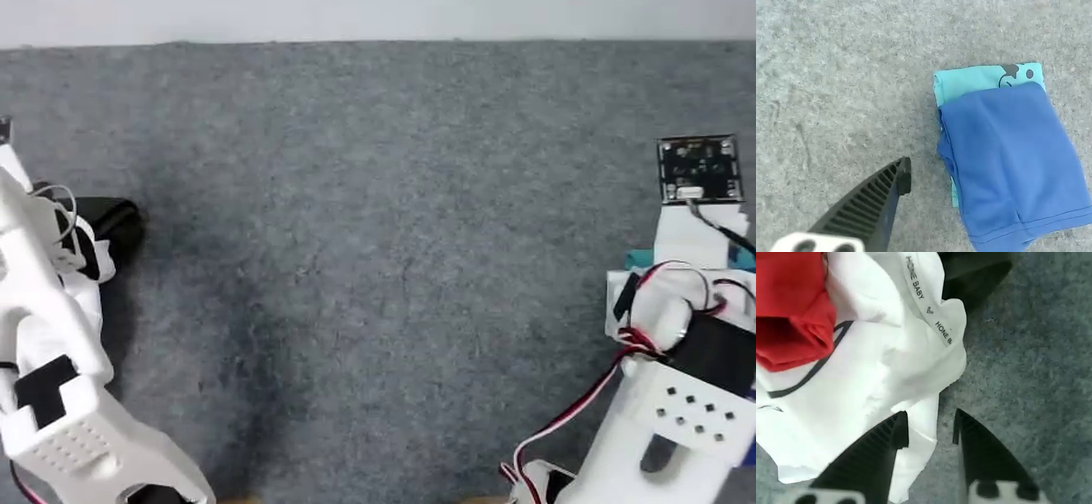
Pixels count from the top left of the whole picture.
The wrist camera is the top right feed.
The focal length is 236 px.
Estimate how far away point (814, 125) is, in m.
0.26
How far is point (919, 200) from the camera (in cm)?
27.1
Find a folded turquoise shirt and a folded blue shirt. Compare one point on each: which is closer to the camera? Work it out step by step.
Folded turquoise shirt: at (976, 79), depth ≈ 27.5 cm
Folded blue shirt: at (1008, 162), depth ≈ 23.8 cm
Comparison: 23.8 < 27.5
Closer: folded blue shirt
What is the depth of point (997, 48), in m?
0.32
